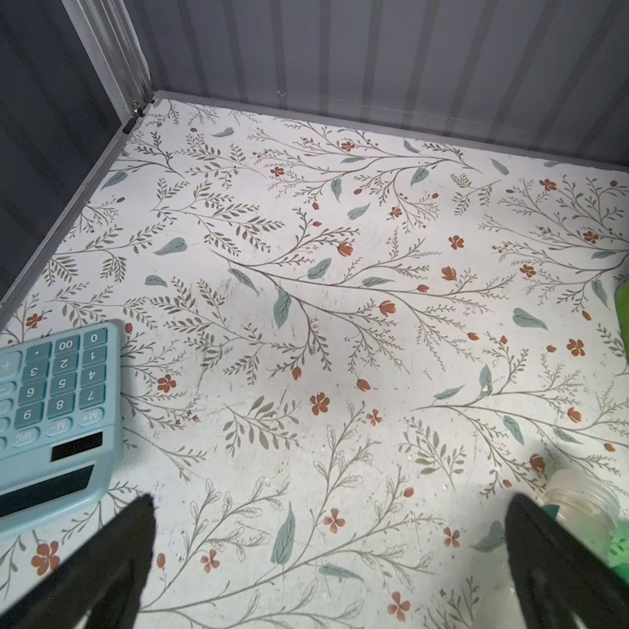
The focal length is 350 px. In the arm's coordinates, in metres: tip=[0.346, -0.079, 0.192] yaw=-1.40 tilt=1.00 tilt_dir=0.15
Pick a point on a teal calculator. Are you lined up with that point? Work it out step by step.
Teal calculator: at (29, 451)
Spot straight below the gripper: (318, 530)
Offset right in the image ≈ -0.201 m
Offset up in the image ≈ 0.047 m
Image right, in the arm's axes = (cos(yaw), sin(yaw)) = (cos(-1.40), sin(-1.40)) = (0.170, -0.985)
Image up, in the arm's axes = (-sin(yaw), cos(yaw)) = (0.985, 0.170)
Move = offset right × image right + offset up × image up = -0.201 × (0.170, -0.985) + 0.047 × (0.985, 0.170) = (0.012, 0.206) m
Goal = tip + move = (0.346, -0.079) + (0.012, 0.206) = (0.358, 0.127) m
Length of the move = √(0.012² + 0.206²) = 0.206 m
Lined up (within 0.02 m)? 0.206 ≥ 0.02, so no
